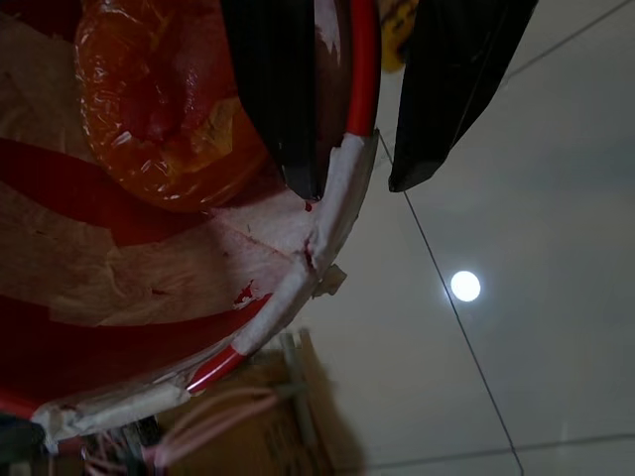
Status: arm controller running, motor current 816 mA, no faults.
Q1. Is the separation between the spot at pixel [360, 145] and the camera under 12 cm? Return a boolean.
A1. true

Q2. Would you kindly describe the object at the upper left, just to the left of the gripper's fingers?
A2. A wrinkled, shiny orange-red round object

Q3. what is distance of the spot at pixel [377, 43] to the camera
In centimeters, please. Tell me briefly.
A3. I'd estimate 7.0 cm.

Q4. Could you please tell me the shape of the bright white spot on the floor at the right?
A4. The bright white spot is round.

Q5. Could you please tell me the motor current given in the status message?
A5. The motor current is 816 mA.

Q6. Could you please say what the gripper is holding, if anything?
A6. Nothing; its fingers are apart

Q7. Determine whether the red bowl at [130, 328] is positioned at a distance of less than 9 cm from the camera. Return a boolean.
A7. false

